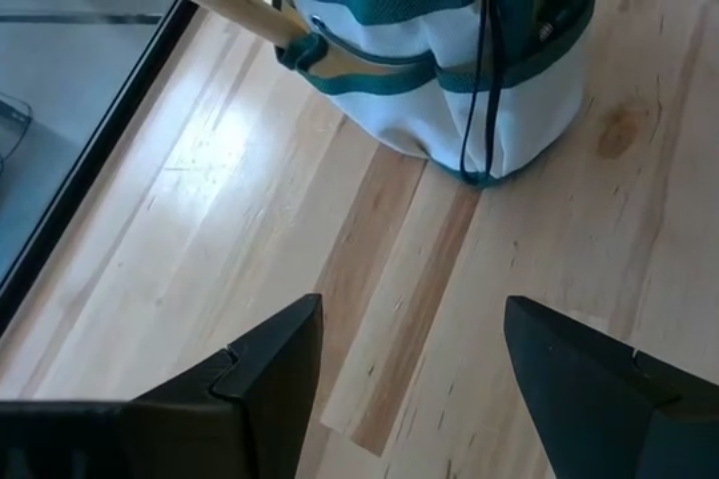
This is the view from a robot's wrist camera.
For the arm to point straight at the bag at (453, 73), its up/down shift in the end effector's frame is 61 millimeters up.
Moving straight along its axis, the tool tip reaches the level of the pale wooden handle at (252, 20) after 149 millimeters.
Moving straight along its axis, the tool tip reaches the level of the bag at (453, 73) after 106 millimeters.
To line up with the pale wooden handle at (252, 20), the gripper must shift left.
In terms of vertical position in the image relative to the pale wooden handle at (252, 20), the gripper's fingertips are further down.
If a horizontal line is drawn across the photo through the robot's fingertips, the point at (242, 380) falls below it.
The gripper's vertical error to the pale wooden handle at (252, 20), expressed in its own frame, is 88 millimeters up.
